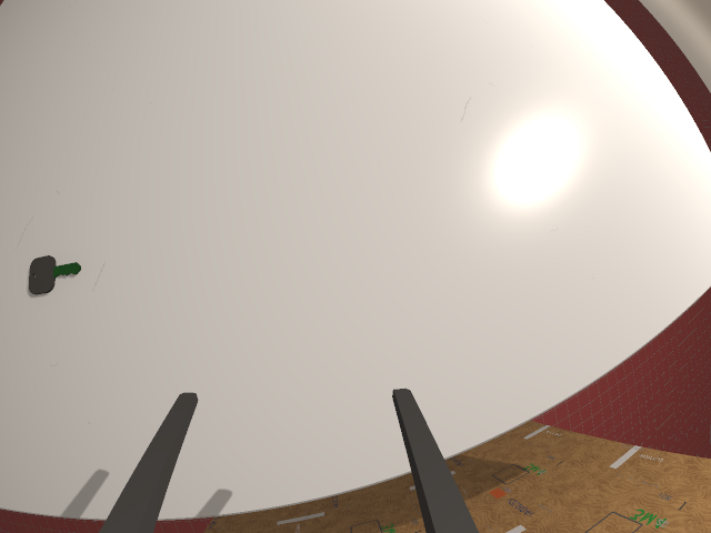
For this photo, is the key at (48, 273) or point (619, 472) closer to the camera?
the key at (48, 273)
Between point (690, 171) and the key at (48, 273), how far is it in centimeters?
about 60.7 centimetres
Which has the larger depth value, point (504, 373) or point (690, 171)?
point (690, 171)
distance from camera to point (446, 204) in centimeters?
about 20.4 centimetres
